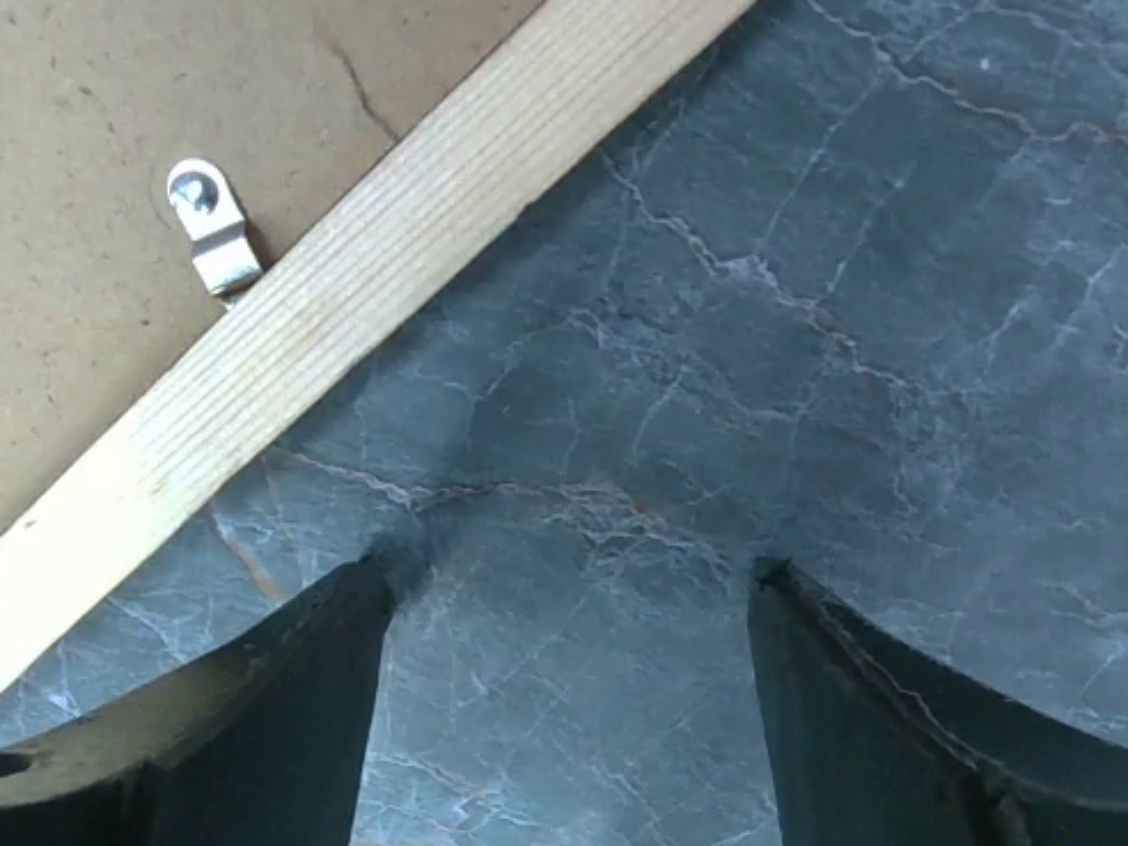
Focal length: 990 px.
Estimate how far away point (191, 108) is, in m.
0.122
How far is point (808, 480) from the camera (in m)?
0.147
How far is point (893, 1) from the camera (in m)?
0.122
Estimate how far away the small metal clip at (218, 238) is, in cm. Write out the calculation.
Real span: about 1.7 cm
Endpoints: (187, 159), (239, 291)
Span in pixels = sqrt((239 - 187)^2 + (291 - 159)^2) = 142 px
Distance from the camera = focal length * real span / span in pixels = 990 * 1.7 / 142 = 11.9 cm
